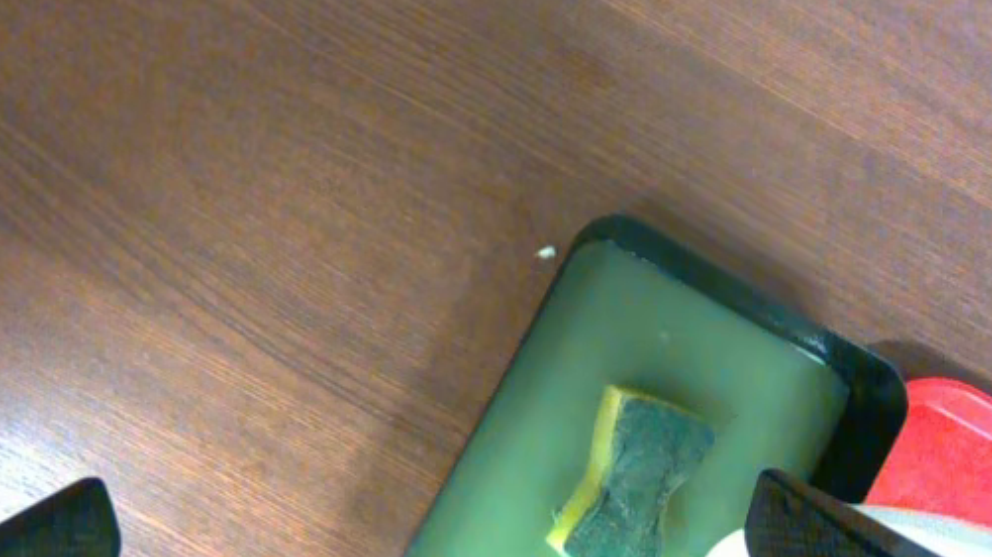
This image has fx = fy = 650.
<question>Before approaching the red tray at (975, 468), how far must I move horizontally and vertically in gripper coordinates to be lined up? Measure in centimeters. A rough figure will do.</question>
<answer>30 right; 18 down</answer>
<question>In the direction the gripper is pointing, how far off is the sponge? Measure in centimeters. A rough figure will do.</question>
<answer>19</answer>
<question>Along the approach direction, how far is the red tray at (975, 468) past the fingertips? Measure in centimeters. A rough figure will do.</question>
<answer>20</answer>
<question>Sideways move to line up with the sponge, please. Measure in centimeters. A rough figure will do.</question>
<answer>11 right</answer>
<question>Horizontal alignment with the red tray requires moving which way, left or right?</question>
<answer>right</answer>
